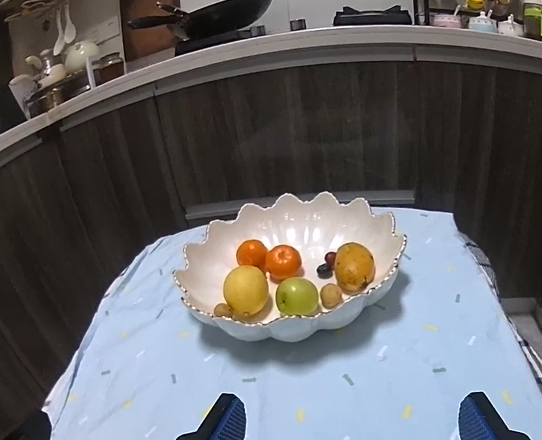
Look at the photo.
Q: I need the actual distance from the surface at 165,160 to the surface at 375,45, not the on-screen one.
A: 54.6 centimetres
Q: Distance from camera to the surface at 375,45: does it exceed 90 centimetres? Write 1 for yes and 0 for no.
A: 0
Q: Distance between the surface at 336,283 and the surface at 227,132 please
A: 50.5 centimetres
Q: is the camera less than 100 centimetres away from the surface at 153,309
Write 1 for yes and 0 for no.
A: 1
